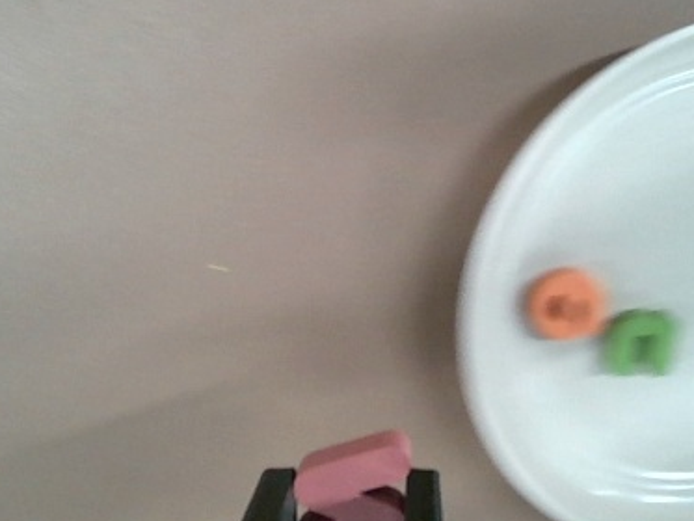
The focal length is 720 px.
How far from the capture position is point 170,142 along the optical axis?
24.1 cm

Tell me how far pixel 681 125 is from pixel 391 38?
10.2 centimetres

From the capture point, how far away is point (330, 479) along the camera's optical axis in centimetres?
15.0

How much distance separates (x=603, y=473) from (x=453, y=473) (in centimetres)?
5.8

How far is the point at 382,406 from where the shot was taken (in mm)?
270

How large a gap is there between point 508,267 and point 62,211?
0.151m

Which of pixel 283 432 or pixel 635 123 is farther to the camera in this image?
pixel 283 432

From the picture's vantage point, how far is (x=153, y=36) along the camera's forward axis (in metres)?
0.231

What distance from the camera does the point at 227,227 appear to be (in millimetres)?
249

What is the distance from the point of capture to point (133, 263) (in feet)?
0.827

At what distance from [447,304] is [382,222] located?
0.039m

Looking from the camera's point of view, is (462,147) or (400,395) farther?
(400,395)

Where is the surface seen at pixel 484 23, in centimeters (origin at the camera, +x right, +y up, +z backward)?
(4.5, 7.7, -23.1)

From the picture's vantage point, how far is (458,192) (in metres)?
0.247

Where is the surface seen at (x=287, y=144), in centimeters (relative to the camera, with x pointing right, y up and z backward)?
(-1.9, 3.9, -24.1)

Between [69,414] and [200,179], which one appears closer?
[200,179]

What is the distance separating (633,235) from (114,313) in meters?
0.184

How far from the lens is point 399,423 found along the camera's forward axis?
0.272 meters

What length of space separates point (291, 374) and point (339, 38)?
0.392 feet

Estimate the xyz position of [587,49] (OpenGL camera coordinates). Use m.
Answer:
(0.080, 0.070, -0.233)

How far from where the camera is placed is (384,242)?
0.251m
